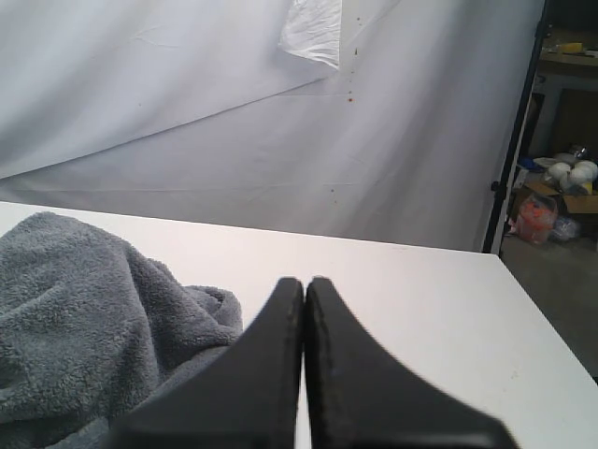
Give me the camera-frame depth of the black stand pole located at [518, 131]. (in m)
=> 1.179
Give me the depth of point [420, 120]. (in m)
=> 1.191
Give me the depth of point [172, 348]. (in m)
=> 0.387
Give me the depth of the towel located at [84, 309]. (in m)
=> 0.328
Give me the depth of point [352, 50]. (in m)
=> 1.135
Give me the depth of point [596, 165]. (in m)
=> 2.947
